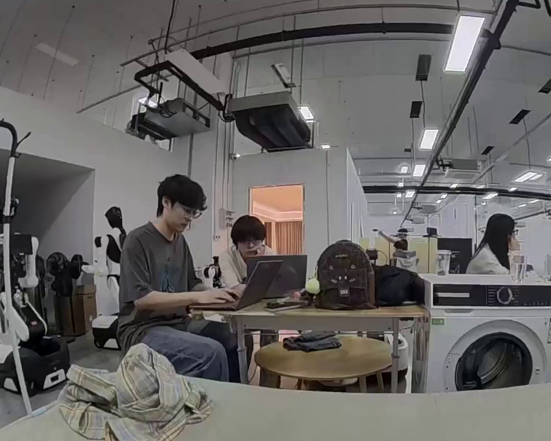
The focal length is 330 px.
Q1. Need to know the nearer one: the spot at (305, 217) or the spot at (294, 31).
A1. The spot at (294, 31)

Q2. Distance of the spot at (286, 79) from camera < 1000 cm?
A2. Yes

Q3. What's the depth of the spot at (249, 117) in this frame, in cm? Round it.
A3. Around 540 cm

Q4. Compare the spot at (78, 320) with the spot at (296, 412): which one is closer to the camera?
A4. The spot at (296, 412)

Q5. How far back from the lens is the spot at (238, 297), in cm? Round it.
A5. Around 131 cm

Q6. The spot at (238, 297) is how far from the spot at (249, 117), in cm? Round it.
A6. Around 457 cm

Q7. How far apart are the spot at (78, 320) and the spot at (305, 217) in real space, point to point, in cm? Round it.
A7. Around 431 cm

